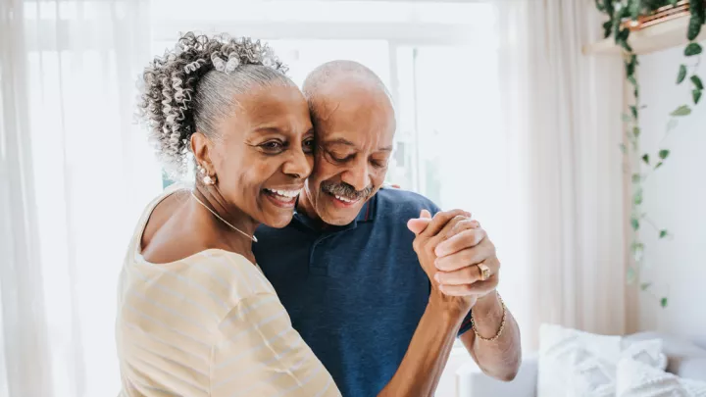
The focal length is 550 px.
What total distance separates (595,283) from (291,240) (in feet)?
9.01

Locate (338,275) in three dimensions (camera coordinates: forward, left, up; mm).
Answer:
(1191, 31, -169)

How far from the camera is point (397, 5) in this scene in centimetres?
319

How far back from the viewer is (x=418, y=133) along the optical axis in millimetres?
3260

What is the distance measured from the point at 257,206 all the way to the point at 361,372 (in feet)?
1.63

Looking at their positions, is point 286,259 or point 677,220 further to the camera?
point 677,220

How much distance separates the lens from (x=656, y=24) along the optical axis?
2.52 metres

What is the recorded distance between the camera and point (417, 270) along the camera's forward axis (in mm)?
1276

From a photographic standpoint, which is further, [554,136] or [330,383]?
[554,136]

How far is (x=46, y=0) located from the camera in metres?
2.78

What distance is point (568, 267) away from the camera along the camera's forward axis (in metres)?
3.31

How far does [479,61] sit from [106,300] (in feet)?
8.30

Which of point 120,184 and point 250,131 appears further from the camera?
point 120,184

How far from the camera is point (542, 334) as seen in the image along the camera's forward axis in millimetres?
2908

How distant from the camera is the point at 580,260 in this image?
3.36 m

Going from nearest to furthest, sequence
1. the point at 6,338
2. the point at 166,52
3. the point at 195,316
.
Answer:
the point at 195,316 < the point at 166,52 < the point at 6,338

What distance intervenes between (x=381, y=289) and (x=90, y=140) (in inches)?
88.5

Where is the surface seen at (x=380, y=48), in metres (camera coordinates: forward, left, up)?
(3.19, -0.16, 0.87)

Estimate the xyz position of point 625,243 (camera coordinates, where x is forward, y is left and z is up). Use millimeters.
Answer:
(3424, -1703, -282)

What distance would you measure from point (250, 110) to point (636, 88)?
98.8 inches

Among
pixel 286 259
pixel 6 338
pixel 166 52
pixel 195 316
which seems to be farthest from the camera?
pixel 6 338

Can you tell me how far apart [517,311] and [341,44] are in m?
1.89

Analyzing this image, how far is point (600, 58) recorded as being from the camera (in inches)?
130
